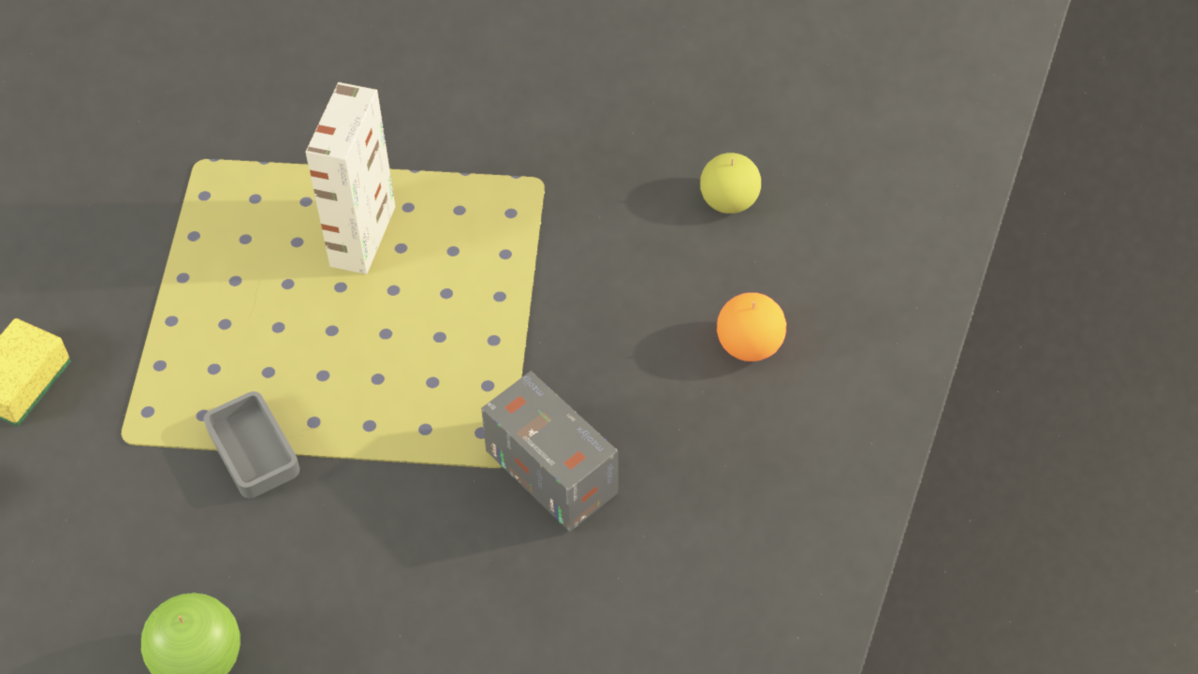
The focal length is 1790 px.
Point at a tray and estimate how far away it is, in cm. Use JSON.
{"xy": [252, 445], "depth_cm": 168.5}
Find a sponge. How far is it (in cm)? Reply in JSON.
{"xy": [27, 368], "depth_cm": 169.5}
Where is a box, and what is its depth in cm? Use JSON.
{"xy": [351, 177], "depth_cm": 168.7}
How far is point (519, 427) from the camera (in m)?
1.61
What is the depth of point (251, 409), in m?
1.71
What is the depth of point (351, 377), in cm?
173.2
